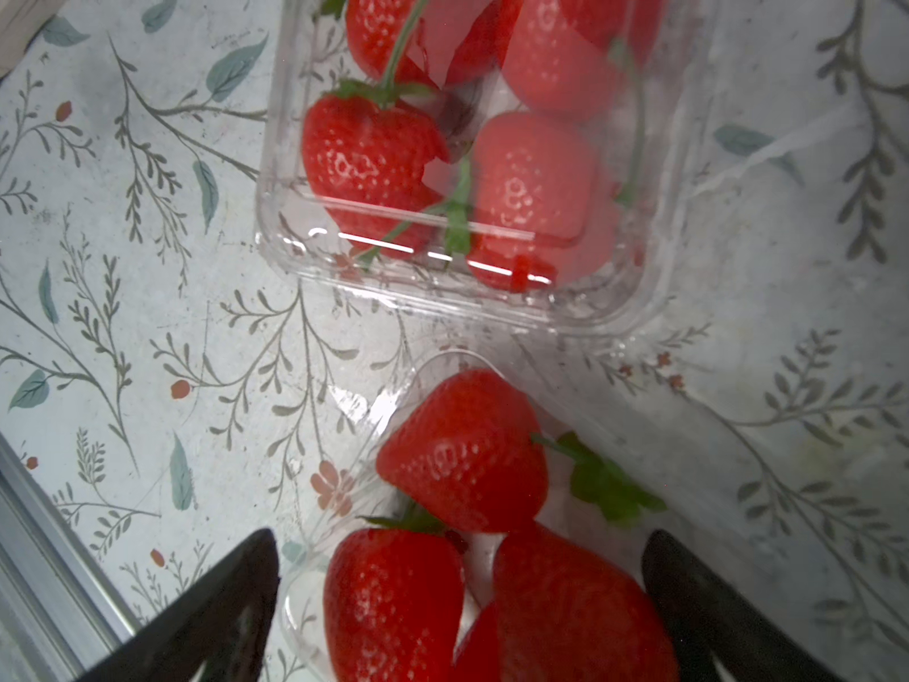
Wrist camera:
If I wanted my jaws lined up with the strawberry seen at column 392, row 595, how far would I slide sideways? Roughly is fine. Don't use digits.
nineteen millimetres to the left
What is the vertical displacement of the strawberry seen at column 392, row 595 from the gripper axis in the gripper's frame? Roughly is fine. Don't use digits.
eight millimetres down
